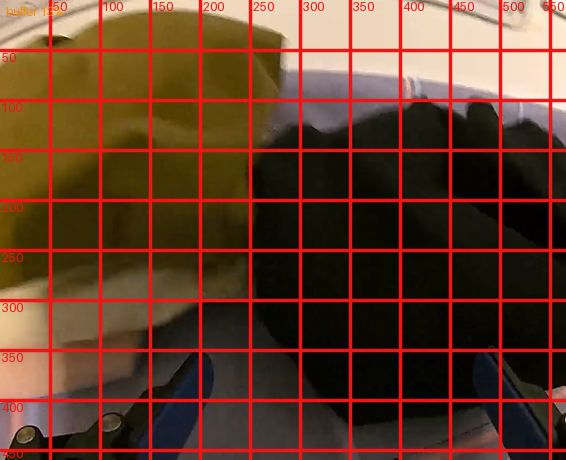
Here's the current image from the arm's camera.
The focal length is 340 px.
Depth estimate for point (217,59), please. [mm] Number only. 132
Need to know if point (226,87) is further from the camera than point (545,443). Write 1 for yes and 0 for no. 1
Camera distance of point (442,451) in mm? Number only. 110
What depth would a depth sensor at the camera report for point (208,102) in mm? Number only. 127
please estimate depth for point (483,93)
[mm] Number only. 335
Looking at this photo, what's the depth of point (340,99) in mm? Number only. 320
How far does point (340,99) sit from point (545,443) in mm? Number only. 327
